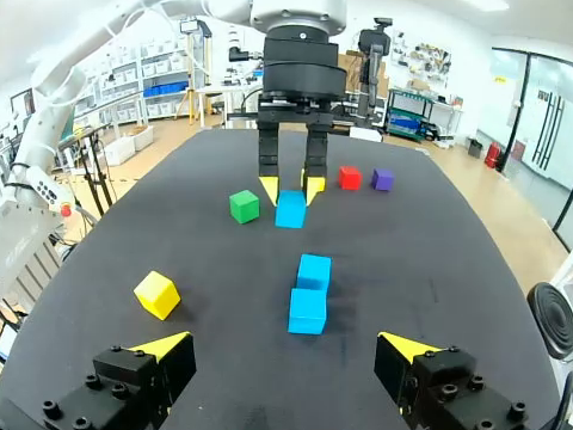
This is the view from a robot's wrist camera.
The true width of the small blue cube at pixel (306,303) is 3.0 cm.
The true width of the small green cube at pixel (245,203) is 4.1 cm.
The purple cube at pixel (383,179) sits 42.0 cm from the camera.
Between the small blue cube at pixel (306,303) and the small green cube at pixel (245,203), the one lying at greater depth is the small green cube.
